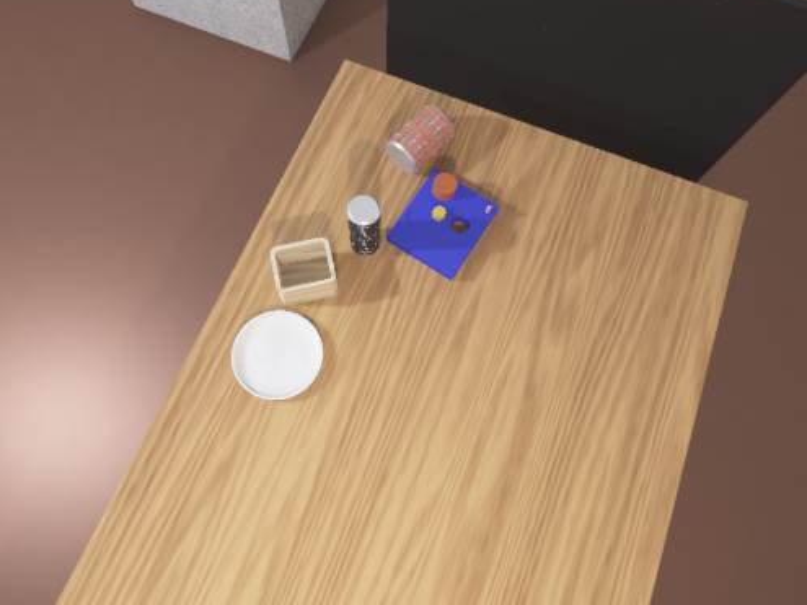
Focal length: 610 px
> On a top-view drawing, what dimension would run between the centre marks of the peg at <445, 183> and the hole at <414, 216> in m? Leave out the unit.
0.075
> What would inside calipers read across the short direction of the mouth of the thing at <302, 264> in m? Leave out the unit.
0.067
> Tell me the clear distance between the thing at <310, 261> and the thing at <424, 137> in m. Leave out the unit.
0.208
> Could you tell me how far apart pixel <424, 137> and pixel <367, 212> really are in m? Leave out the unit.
0.212
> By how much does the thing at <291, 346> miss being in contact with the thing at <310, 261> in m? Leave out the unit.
0.015
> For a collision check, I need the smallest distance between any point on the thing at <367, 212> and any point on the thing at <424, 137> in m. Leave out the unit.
0.124
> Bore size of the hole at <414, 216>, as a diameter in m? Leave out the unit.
0.026
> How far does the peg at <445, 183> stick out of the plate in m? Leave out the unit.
0.025
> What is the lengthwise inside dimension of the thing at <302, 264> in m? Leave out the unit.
0.083
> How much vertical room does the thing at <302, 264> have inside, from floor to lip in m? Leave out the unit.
0.059
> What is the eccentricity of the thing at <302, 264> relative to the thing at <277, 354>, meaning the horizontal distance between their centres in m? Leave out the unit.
0.143
